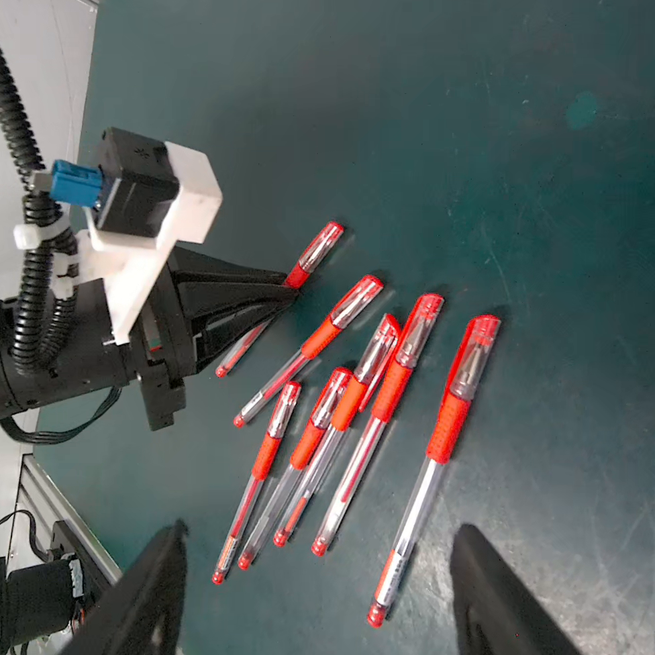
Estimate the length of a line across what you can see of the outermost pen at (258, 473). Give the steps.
Actual size ≈ 14.8 cm
Endpoints: (217, 583), (293, 382)
Size in pixels = √((293 − 217)² + (583 − 382)²) = 215 px
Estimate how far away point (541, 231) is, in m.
0.193
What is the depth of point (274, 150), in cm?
34.0
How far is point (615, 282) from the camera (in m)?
0.171
